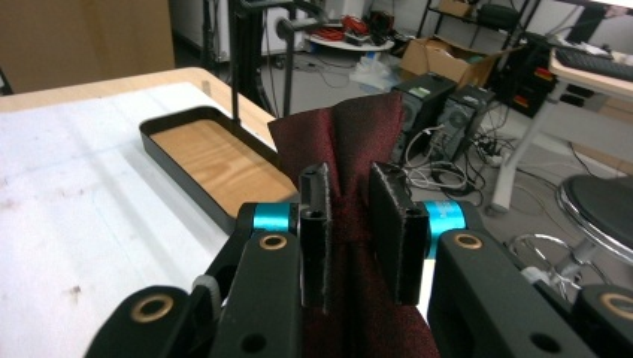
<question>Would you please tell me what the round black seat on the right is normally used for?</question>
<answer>It is normally used for sitting on.</answer>
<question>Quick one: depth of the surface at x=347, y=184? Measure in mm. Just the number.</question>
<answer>112</answer>
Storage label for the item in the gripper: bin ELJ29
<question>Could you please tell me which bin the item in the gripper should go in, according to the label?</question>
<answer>According to the label, it should go in bin ELJ29.</answer>
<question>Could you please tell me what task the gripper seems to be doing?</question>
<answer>The gripper seems to be picking up or moving a piece of fabric.</answer>
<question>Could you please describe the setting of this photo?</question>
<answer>It looks like a cluttered workshop or lab, with a white-topped table in front and equipment and cables on the floor behind.</answer>
